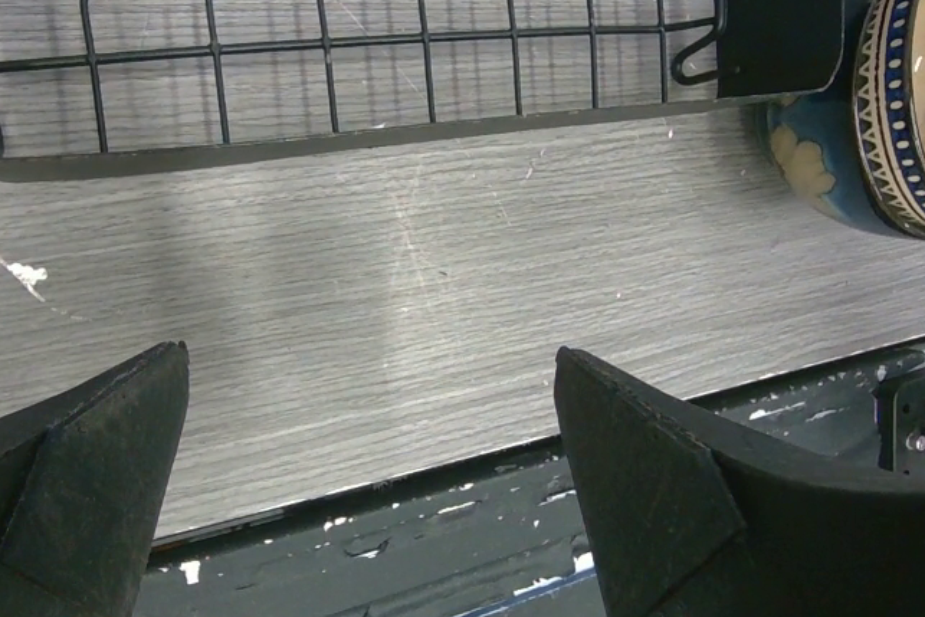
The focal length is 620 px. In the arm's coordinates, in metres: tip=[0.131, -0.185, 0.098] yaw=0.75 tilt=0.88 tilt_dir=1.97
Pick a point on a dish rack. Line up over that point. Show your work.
Dish rack: at (767, 32)
Where the gripper would land: (283, 322)
Error right in the image ≈ 0.181 m
Error up in the image ≈ 0.113 m
Image right, in the arm's axes = (cos(yaw), sin(yaw)) = (cos(0.75), sin(0.75)) = (0.732, 0.682)
Image up, in the arm's axes = (-sin(yaw), cos(yaw)) = (-0.682, 0.732)
Move = error right * image right + error up * image up = 0.181 * (0.732, 0.682) + 0.113 * (-0.682, 0.732) = (0.055, 0.206) m
Goal = tip + move = (0.131, -0.185) + (0.055, 0.206) = (0.186, 0.021) m
Distance to move = sqrt(0.055^2 + 0.206^2) = 0.213 m
Lined up already (within 0.02 m)? 0.213 >= 0.02, so no
